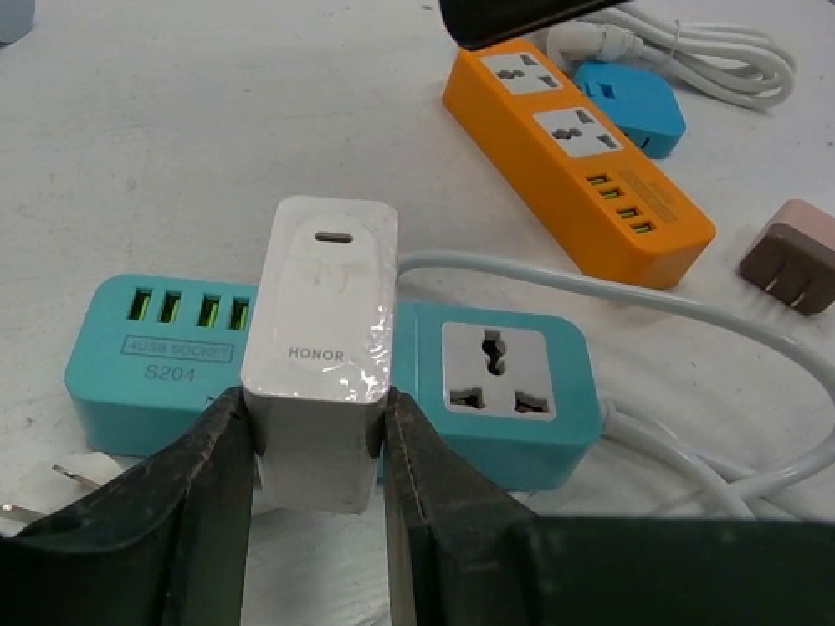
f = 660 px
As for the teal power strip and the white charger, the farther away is the teal power strip.
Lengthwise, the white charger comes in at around 2.8 inches.
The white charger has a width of 1.1 inches.
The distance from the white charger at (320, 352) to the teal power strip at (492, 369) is 3.8 inches.
